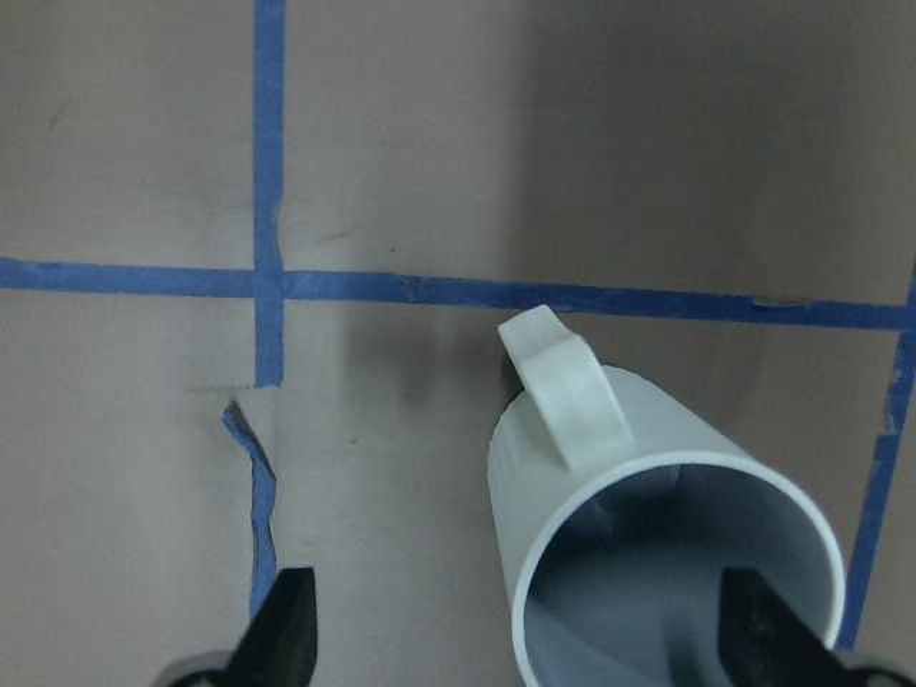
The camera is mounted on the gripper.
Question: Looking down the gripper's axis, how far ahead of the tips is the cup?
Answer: 8.3 cm.

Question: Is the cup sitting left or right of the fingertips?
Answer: Right.

